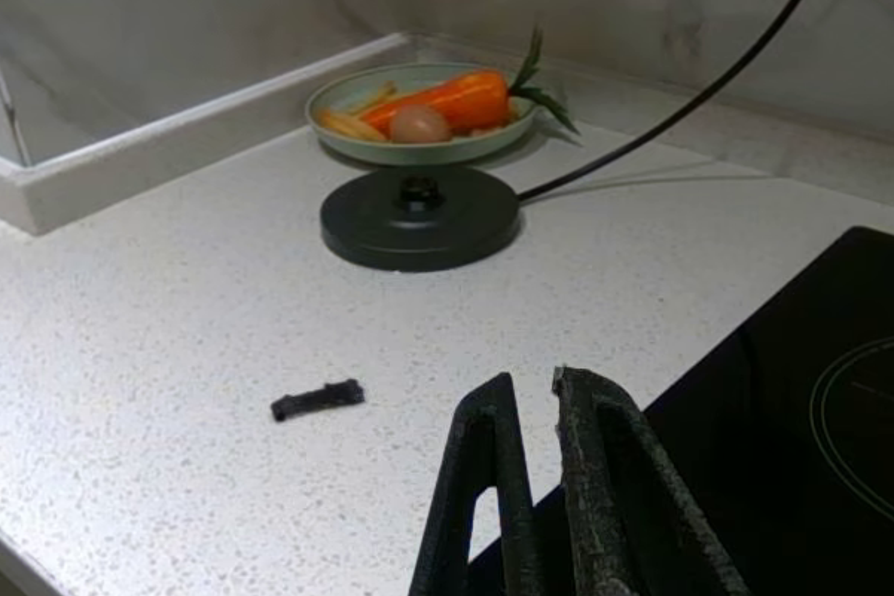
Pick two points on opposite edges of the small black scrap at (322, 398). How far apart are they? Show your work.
Real span ≈ 5.0 cm
Edges: (271, 410), (362, 389)
Apparent span = √((362 - 271)² + (410 - 389)²) = 93 px
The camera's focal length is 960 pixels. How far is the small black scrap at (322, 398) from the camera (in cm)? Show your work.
Distance from the camera = focal length · real span / apparent span = 960 · 5.0 / 93 = 51.6 cm
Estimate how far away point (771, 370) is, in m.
0.528
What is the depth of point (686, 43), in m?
0.748
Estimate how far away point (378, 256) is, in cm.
63.5
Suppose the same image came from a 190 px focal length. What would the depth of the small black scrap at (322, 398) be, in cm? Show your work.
Distance from the camera = focal length · real span / apparent span = 190 · 5.0 / 93 = 10.2 cm
